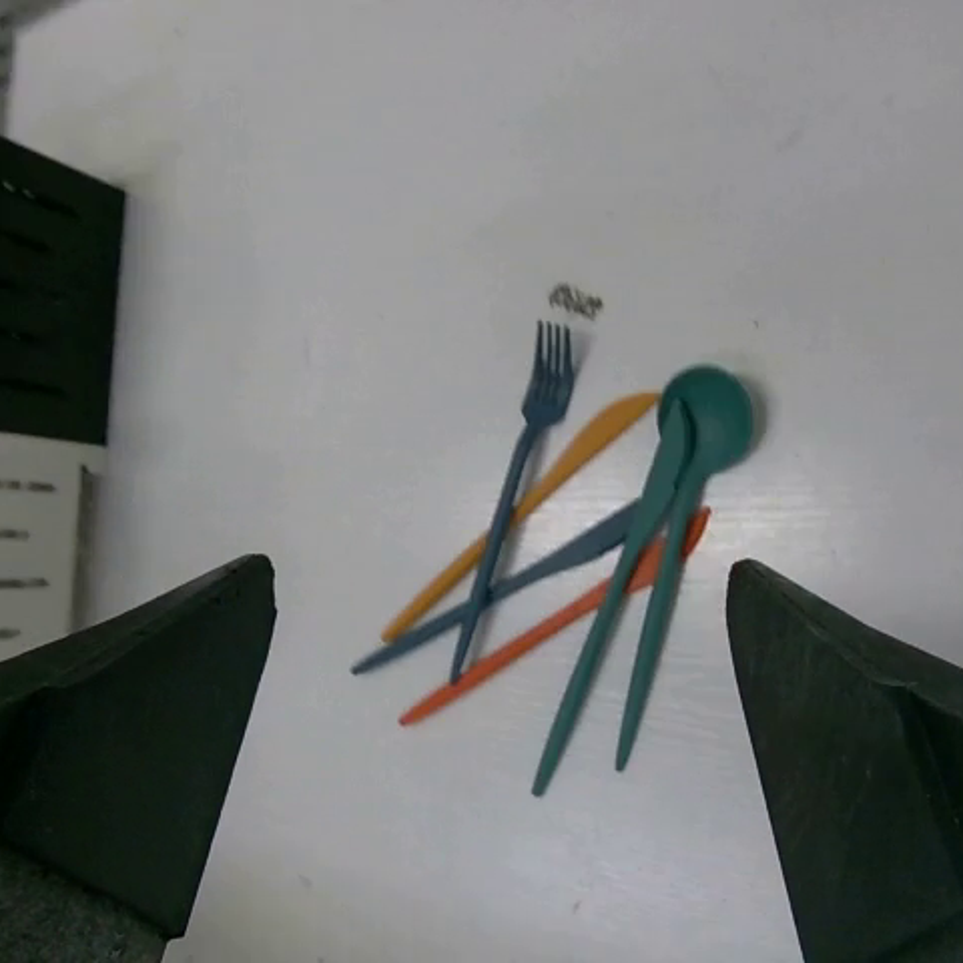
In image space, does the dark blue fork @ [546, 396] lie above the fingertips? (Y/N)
Y.

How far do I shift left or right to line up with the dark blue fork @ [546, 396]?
For the dark blue fork @ [546, 396]: 1.4 cm to the right.

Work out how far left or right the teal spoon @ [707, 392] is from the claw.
Roughly 7.9 cm to the right.

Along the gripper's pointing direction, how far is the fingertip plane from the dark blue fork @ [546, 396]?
Roughly 18.9 cm.

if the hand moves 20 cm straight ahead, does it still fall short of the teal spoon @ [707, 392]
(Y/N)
N

